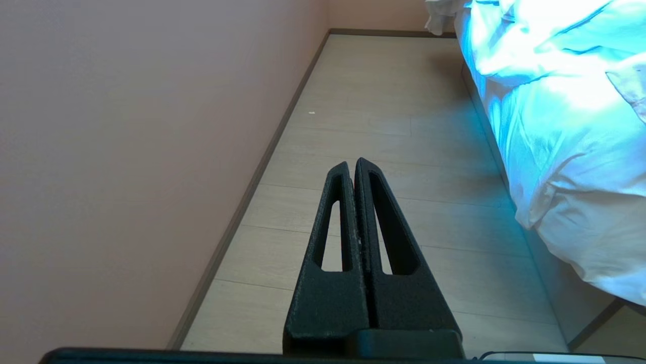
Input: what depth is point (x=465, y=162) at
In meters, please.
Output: Around 1.199 meters.
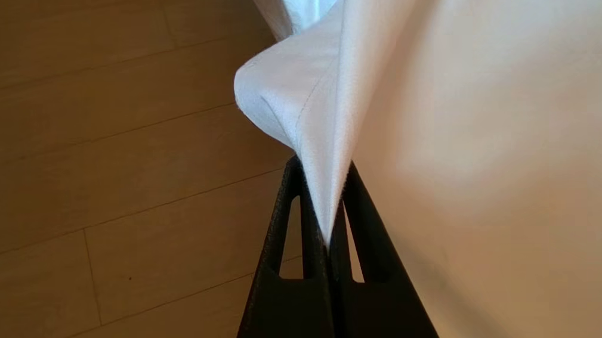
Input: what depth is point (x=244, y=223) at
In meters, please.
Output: Around 0.786 meters.
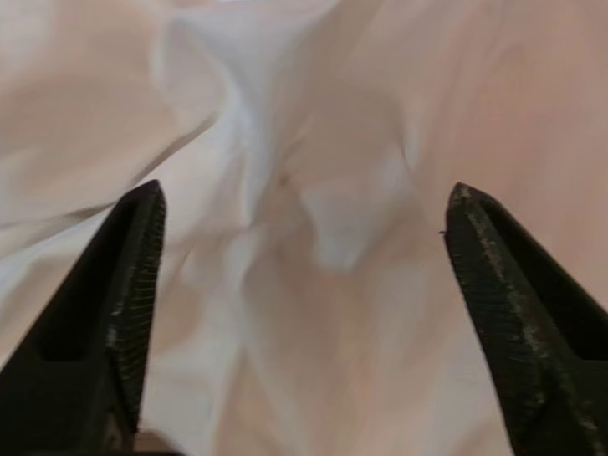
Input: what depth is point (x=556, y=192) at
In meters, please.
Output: Around 0.233 meters.
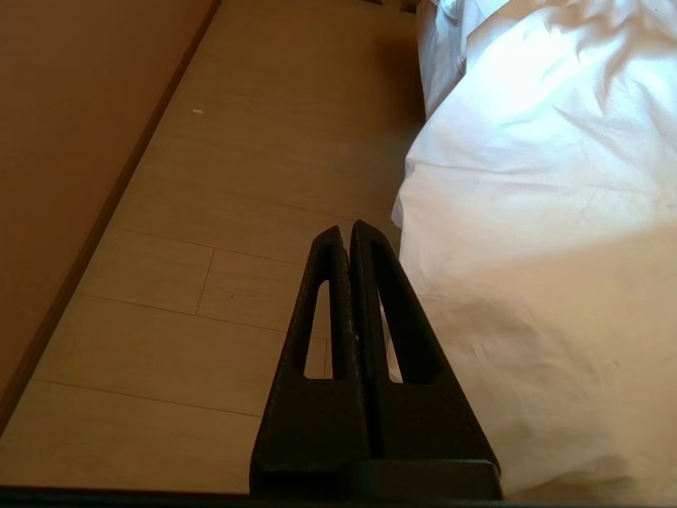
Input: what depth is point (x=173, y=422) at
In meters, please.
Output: Around 0.834 meters.
